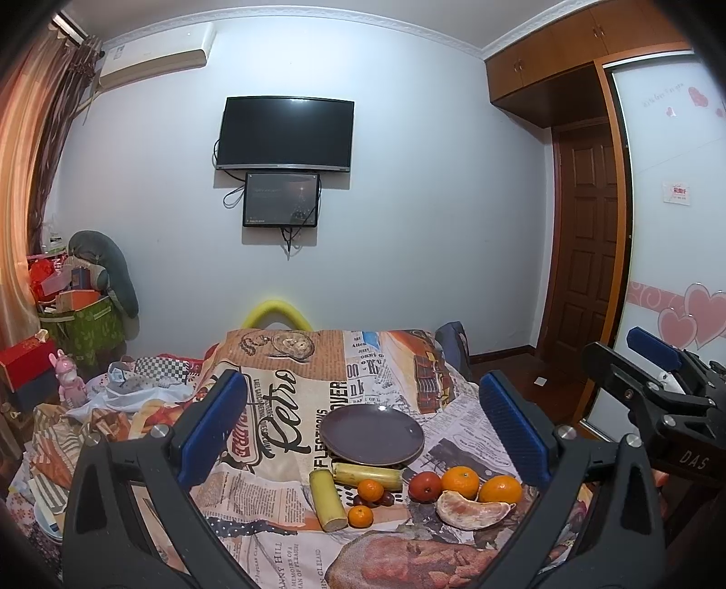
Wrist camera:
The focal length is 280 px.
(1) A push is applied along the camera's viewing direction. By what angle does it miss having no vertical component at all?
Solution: 12 deg
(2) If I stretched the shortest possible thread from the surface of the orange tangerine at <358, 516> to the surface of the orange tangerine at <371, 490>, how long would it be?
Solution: 2.0 centimeters
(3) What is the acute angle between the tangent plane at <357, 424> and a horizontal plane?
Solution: 6 deg
